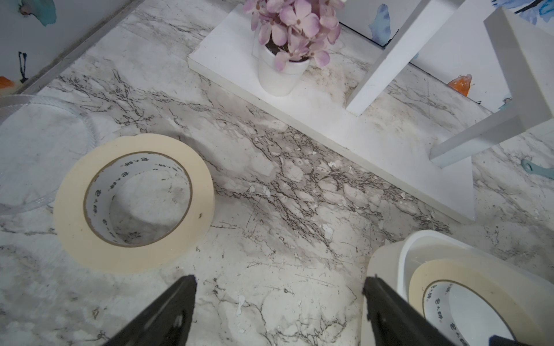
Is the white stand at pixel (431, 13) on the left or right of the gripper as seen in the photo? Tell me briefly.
From what I can see, right.
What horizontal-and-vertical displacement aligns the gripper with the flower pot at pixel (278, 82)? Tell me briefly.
Move the gripper 2 mm left and 76 mm up.
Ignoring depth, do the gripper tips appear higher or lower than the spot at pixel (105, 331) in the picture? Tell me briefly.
In the picture, the gripper tips appear higher than the spot at pixel (105, 331).
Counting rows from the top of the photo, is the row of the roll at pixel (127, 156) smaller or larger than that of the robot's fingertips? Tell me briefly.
The row number is smaller for the roll at pixel (127, 156).
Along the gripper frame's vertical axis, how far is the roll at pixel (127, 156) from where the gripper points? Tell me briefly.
Go 22 mm up.
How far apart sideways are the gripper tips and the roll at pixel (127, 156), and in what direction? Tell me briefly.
141 mm left or so.
